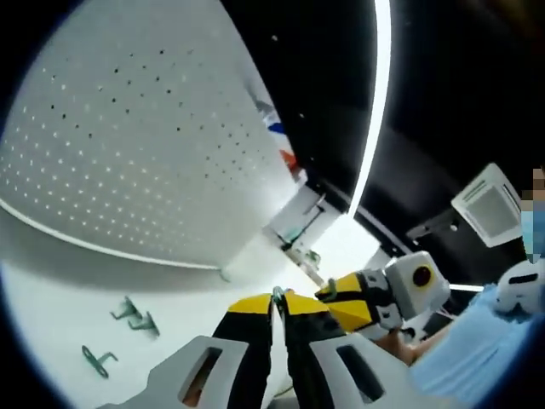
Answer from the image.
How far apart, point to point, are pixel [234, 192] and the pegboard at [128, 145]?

roughly 0.24 m

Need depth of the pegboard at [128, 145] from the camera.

roughly 0.16 m

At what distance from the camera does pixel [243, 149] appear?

roughly 0.32 m

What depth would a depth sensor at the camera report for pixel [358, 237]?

roughly 4.86 m

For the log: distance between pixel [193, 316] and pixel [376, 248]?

roughly 5.42 m

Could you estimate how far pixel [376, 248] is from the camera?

roughly 4.62 m

